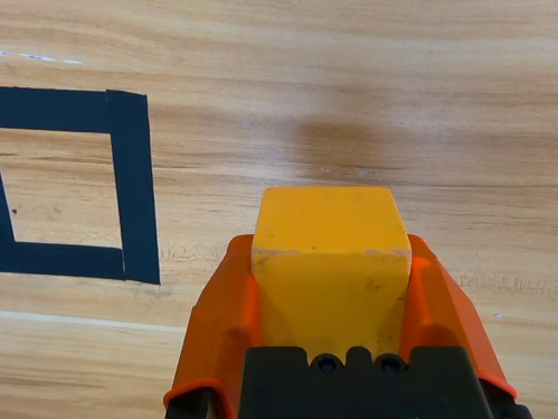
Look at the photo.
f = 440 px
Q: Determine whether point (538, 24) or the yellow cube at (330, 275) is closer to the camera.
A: yellow cube at (330, 275)
